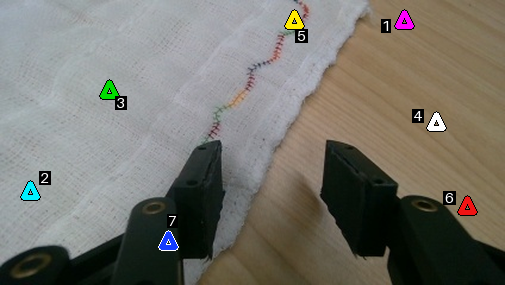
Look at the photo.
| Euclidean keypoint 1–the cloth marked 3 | 18.5 cm |
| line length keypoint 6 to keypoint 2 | 18.5 cm |
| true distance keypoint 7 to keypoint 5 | 14.3 cm |
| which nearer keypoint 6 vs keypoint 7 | keypoint 7 |
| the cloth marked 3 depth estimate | 10.3 cm |
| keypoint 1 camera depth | 17.3 cm |
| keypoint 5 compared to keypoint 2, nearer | keypoint 2 |
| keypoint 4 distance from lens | 14.0 cm |
